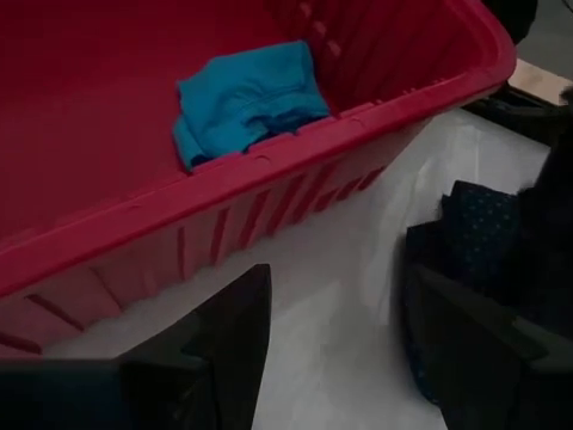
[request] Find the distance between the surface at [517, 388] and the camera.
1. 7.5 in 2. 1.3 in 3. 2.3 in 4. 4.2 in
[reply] 3.
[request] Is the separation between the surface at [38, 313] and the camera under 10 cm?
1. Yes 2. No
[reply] 2.
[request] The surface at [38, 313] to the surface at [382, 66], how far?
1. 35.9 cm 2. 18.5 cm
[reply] 1.
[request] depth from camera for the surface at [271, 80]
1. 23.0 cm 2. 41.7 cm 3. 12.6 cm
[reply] 2.
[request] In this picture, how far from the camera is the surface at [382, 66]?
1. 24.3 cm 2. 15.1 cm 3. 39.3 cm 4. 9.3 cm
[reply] 3.
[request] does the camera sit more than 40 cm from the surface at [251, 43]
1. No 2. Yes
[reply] 2.
